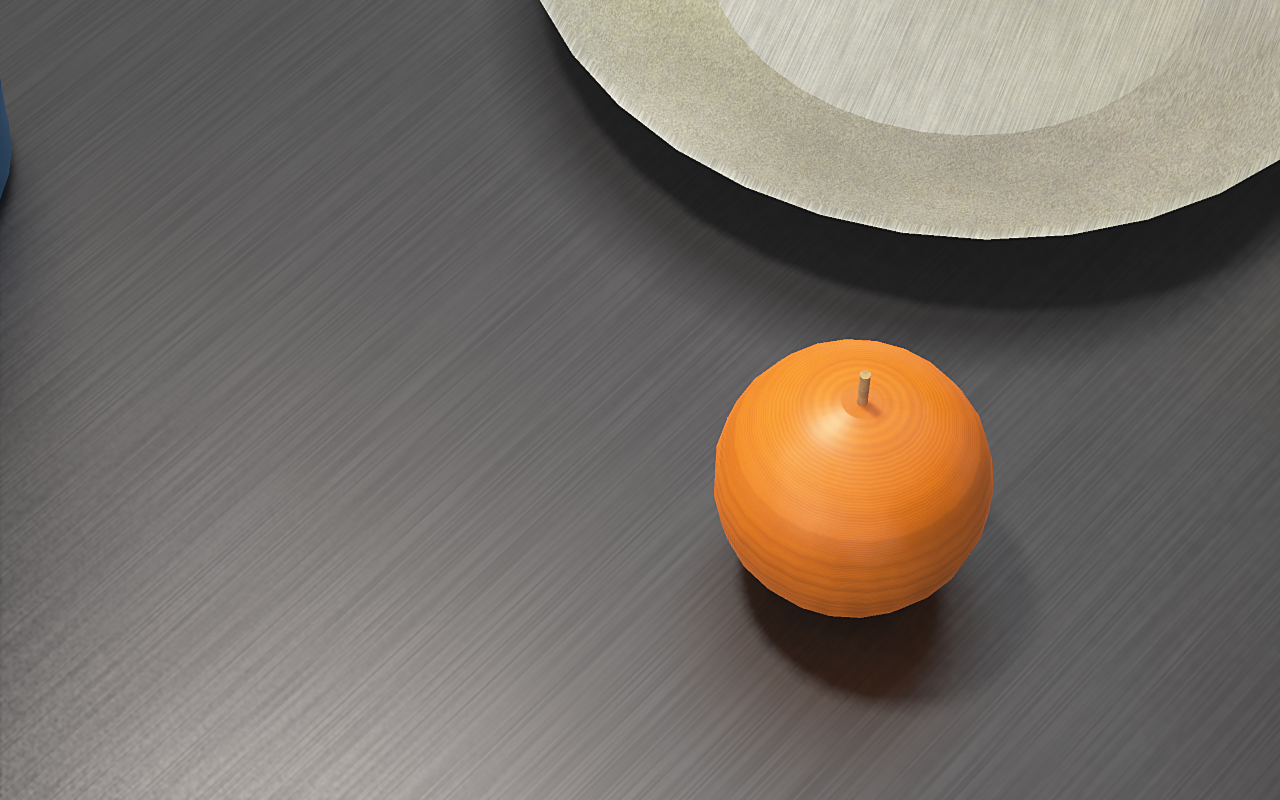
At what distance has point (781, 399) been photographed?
787 mm

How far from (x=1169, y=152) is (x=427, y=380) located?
0.20 m

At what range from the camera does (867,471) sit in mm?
775

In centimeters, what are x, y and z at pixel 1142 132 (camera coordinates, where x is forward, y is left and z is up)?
(89.7, -12.9, 6.8)

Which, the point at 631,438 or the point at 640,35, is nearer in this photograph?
the point at 631,438

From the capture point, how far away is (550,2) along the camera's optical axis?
2.956 feet

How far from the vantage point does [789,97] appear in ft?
2.97

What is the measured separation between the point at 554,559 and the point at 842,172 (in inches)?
5.11

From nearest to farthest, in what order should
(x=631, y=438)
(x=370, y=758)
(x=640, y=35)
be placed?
(x=370, y=758) → (x=631, y=438) → (x=640, y=35)

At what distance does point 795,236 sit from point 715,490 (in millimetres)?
106

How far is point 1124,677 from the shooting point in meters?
0.81

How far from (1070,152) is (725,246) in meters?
0.09

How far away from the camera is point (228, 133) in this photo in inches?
35.56

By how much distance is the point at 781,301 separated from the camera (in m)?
0.87

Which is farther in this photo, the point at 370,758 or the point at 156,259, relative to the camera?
the point at 156,259

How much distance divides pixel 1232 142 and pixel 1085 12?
67 millimetres

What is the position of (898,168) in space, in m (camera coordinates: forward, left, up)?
(0.886, -0.065, 0.059)

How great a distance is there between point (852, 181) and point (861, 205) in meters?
0.01

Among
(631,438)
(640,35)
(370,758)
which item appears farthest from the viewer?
(640,35)

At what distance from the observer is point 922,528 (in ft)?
2.56

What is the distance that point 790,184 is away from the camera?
2.850 ft

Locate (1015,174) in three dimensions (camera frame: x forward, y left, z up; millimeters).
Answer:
(886, -95, 57)
